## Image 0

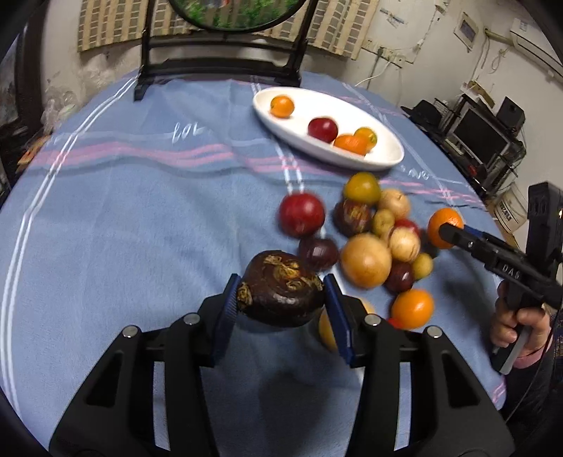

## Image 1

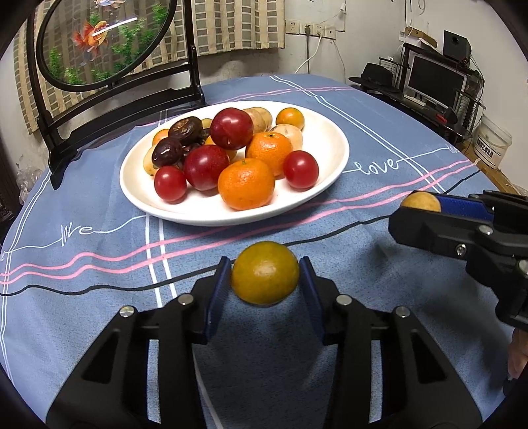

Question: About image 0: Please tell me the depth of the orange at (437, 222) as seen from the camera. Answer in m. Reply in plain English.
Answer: It's roughly 0.187 metres from the lens.

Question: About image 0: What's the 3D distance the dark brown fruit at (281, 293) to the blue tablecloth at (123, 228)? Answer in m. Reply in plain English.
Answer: About 0.139 metres, straight-line.

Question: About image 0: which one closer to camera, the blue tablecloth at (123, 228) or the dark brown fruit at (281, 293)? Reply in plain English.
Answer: The dark brown fruit sits closer.

